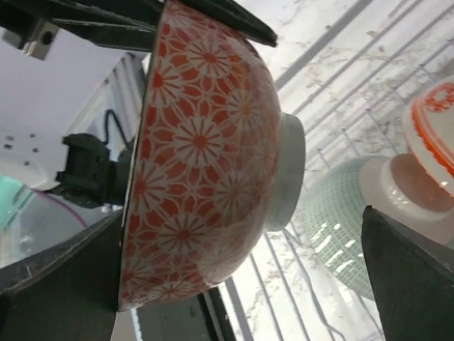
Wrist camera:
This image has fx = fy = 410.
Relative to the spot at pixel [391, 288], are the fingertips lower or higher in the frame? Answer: higher
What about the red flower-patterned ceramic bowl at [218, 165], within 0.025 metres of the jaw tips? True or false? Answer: false
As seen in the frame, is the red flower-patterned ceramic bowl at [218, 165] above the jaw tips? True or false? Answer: true
